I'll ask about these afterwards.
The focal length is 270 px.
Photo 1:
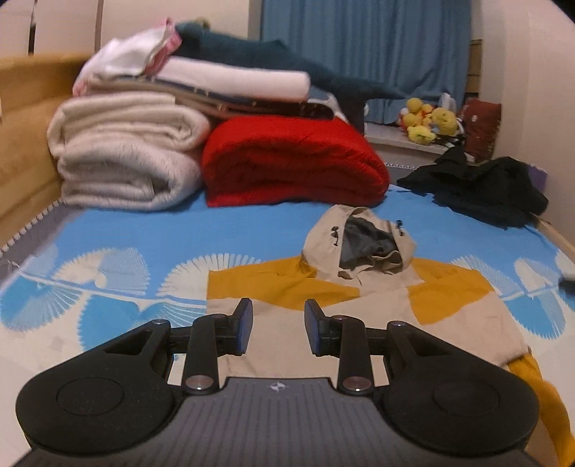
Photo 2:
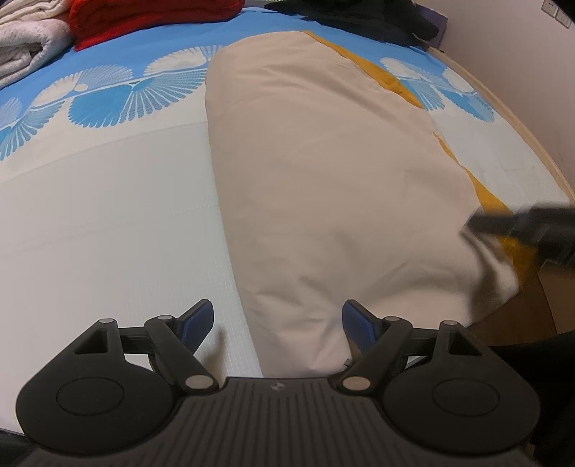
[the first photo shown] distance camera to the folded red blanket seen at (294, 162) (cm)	71.7
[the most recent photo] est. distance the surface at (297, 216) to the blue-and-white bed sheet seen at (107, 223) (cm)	18.8
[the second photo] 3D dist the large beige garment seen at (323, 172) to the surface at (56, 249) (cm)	26.0
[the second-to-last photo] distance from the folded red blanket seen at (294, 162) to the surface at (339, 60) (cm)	139.5
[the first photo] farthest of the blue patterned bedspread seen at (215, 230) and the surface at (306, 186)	surface at (306, 186)
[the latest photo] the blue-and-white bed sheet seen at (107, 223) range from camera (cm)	21.7
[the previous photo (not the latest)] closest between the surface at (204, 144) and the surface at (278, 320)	surface at (278, 320)
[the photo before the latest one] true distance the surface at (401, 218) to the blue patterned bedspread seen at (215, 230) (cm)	55.8
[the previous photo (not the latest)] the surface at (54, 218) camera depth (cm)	68.5
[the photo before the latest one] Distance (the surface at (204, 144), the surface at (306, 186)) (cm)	34.8
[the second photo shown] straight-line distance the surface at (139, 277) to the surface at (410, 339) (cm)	20.0
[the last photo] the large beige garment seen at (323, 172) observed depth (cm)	16.3
